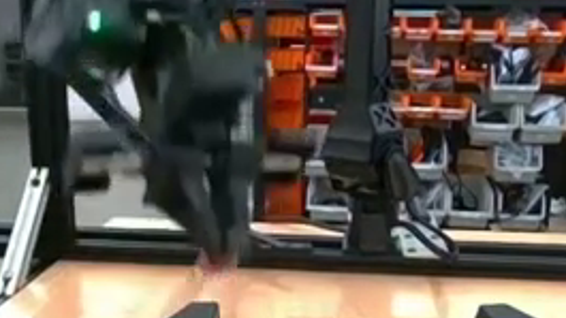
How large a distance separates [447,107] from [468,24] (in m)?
0.264

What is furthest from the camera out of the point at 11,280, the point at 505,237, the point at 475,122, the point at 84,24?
the point at 475,122

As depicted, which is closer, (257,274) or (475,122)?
(257,274)

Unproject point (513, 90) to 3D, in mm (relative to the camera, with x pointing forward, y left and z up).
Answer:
(2187, -718, 209)

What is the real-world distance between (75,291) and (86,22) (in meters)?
0.338

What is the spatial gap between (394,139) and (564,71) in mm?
1673

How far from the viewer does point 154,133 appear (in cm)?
47.6

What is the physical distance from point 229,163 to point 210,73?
6.2cm

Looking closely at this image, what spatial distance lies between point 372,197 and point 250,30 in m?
2.047

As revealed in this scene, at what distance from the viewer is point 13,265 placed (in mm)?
717

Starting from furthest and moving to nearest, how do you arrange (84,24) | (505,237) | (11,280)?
(505,237) > (11,280) > (84,24)

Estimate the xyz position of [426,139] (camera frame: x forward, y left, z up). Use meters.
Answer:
(2.296, -0.469, 0.059)

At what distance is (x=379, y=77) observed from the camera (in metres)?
0.735

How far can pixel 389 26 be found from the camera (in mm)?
736

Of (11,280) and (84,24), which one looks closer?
(84,24)

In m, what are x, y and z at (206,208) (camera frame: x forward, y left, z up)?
(0.468, 0.052, -0.034)

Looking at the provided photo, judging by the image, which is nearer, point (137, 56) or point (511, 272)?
point (137, 56)

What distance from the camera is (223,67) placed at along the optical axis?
475 mm

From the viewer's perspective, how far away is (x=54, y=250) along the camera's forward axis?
2.611 ft

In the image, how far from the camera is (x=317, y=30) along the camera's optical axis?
2.603m

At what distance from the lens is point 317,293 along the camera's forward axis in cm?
69.8

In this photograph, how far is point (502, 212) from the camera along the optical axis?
7.447 ft

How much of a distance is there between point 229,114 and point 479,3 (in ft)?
6.245
